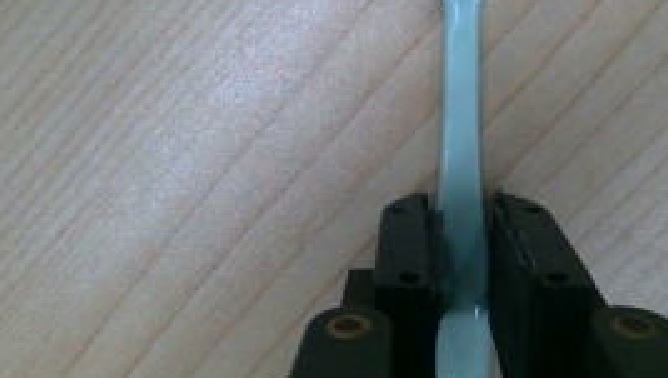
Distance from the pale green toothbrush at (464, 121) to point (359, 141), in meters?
0.020 meters
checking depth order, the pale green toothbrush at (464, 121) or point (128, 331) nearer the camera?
The pale green toothbrush at (464, 121)
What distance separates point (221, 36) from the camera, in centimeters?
10.5 centimeters
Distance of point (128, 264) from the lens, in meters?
0.119 meters
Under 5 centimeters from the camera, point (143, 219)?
No
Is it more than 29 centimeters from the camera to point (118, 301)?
No
